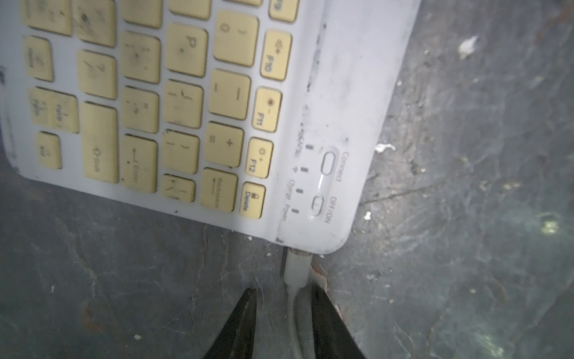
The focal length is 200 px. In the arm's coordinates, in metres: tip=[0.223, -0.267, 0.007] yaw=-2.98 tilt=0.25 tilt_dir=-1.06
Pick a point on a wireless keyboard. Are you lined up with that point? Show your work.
Wireless keyboard: pixel (206, 111)
Where the gripper would land: (285, 293)
Offset right in the image ≈ -0.029 m
Offset up in the image ≈ 0.078 m
Image right, in the arm's axes = (cos(yaw), sin(yaw)) = (cos(-2.98), sin(-2.98)) = (-0.987, -0.161)
Image up, in the arm's axes = (-sin(yaw), cos(yaw)) = (0.161, -0.987)
Move = offset right · image right + offset up · image up = -0.029 · (-0.987, -0.161) + 0.078 · (0.161, -0.987) = (0.041, -0.072) m
Goal = tip + move = (0.223, -0.267) + (0.041, -0.072) = (0.264, -0.339) m
Distance to move = √(0.041² + (-0.072)²) = 0.083 m
Lined up (within 0.02 m)? 0.083 ≥ 0.02, so no
